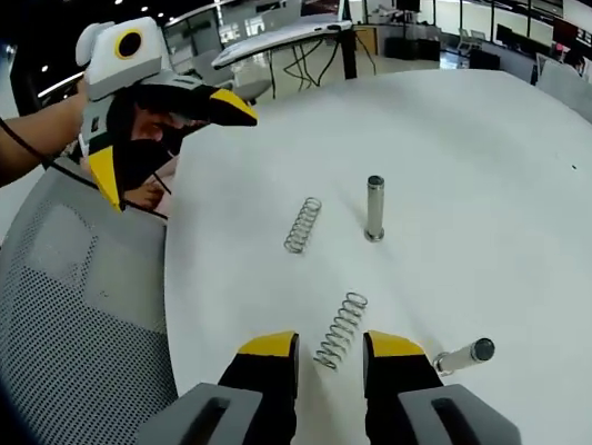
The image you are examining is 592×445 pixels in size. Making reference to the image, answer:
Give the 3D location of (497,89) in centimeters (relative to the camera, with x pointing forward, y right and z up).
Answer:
(38.3, 52.5, 37.6)

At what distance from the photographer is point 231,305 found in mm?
172

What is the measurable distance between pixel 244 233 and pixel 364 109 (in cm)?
28.7

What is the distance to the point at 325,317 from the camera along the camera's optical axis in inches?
5.89

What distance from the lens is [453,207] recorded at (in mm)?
182

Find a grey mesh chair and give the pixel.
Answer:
(70, 292)

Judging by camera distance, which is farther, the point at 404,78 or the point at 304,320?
the point at 404,78

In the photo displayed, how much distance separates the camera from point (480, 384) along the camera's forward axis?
8.6 centimetres

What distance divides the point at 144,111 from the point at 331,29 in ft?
1.099

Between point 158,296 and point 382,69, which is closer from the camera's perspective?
point 158,296

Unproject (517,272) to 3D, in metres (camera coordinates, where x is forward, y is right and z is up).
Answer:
(0.123, 0.176, -0.038)

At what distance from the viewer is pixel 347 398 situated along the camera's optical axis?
0.110 meters

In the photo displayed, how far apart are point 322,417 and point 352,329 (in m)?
0.062

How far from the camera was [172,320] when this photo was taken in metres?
0.173

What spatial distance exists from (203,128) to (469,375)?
57.0 cm

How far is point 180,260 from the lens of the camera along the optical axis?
217 mm

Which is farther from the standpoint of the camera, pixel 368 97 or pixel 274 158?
pixel 368 97

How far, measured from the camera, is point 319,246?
0.190 meters
